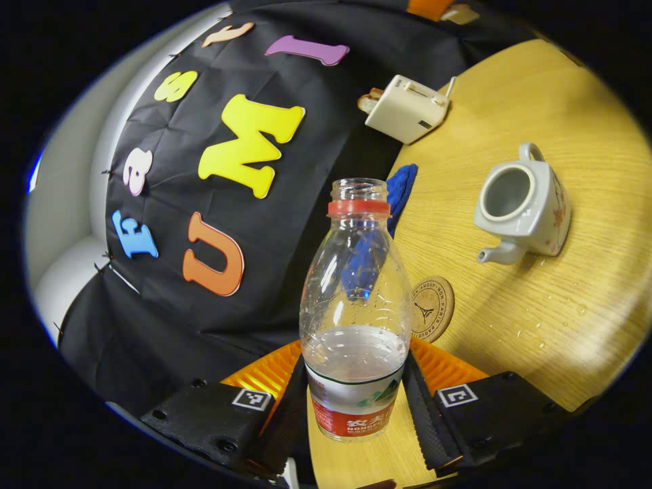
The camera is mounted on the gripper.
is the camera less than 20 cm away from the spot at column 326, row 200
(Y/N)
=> N
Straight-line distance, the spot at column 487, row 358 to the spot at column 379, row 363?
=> 103 mm
